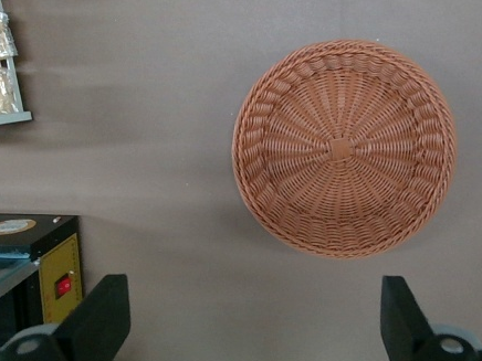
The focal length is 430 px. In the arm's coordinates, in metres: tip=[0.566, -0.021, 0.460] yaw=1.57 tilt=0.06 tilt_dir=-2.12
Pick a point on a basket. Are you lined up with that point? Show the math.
Basket: pixel (343, 148)
Where the gripper would land: (296, 139)
Gap right in the image ≈ 0.066 m
Gap up in the image ≈ -0.013 m
Image right, in the arm's axes = (cos(yaw), sin(yaw)) = (cos(1.57), sin(1.57)) = (0.001, 1.000)
Image up, in the arm's axes = (-sin(yaw), cos(yaw)) = (-1.000, 0.001)
Move = gap right × image right + gap up × image up = 0.066 × (0.001, 1.000) + (-0.013) × (-1.000, 0.001) = (0.013, 0.066) m
Target = tip + move = (0.566, -0.021) + (0.013, 0.066) = (0.579, 0.045) m
Distance to move = √(0.013² + 0.066²) = 0.067 m
Lined up (within 0.02 m)? 0.067 ≥ 0.02, so no
